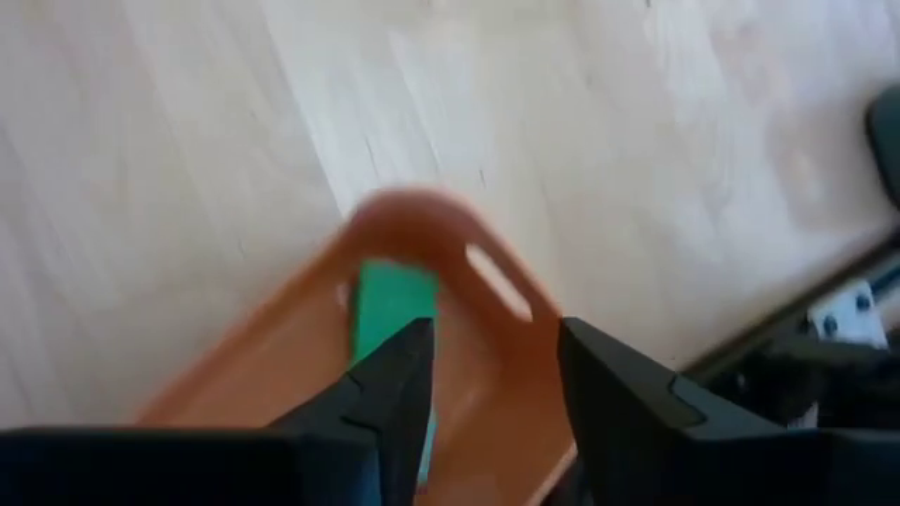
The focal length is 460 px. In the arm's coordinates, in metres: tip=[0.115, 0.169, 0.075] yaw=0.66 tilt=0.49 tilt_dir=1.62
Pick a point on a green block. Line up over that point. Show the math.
Green block: at (391, 309)
Spot straight below the gripper: (421, 306)
Offset right in the image ~ -0.012 m
Offset up in the image ~ -0.001 m
Image right, in the arm's axes = (cos(yaw), sin(yaw)) = (cos(0.66), sin(0.66)) = (0.790, 0.613)
Image up, in the arm's axes = (-sin(yaw), cos(yaw)) = (-0.613, 0.790)
Move = offset right * image right + offset up * image up = -0.012 * (0.790, 0.613) + (-0.001) * (-0.613, 0.790) = (-0.009, -0.008) m
Goal = tip + move = (0.115, 0.169) + (-0.009, -0.008) = (0.106, 0.161) m
Length of the move = sqrt((-0.009)**2 + (-0.008)**2) = 0.012 m
Lined up to begin with (within 0.02 m)? 0.012 < 0.02, so yes
